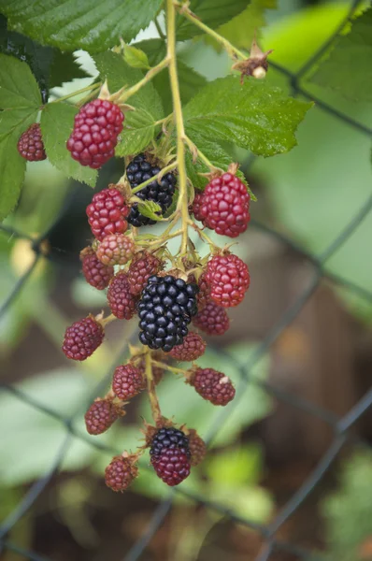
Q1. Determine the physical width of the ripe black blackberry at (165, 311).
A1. 1.8 cm

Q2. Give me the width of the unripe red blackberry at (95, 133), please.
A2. 1.5 cm

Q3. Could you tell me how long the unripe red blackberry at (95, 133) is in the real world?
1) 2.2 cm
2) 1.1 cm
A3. 1) 2.2 cm

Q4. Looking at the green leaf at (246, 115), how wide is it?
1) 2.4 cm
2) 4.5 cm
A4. 1) 2.4 cm

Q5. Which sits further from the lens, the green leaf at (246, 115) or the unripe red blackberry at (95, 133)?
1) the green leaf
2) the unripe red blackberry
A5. 1) the green leaf

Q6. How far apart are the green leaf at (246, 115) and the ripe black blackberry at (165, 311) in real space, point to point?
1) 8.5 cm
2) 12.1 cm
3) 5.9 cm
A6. 1) 8.5 cm

